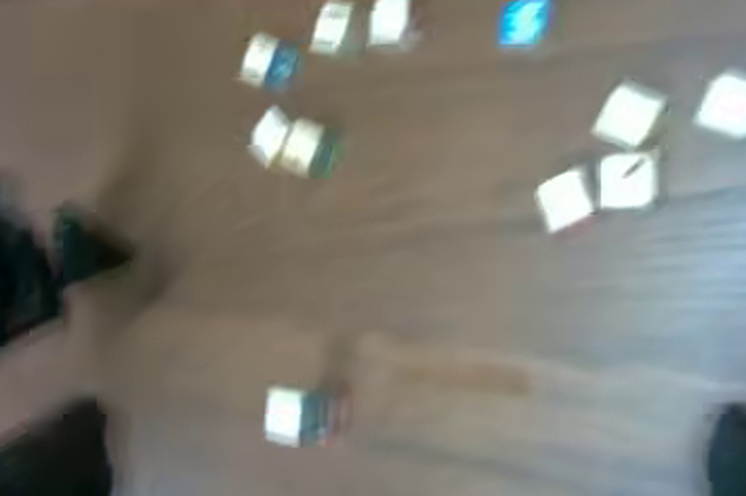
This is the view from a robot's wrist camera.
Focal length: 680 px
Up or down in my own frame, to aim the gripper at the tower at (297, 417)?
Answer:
You'd move down.
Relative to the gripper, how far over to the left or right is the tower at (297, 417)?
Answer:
From here, 9.8 cm to the left.
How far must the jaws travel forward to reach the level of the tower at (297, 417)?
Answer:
Approx. 31.4 cm.
